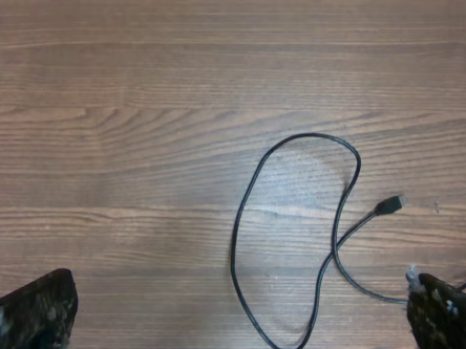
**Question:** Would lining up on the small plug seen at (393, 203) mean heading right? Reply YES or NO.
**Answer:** YES

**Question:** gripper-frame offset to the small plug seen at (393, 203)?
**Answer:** 181 mm to the right, 151 mm down and 286 mm forward

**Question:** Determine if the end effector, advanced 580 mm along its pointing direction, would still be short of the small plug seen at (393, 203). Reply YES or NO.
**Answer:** NO

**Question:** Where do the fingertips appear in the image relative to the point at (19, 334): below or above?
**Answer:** above

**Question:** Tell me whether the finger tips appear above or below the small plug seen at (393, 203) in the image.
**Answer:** below

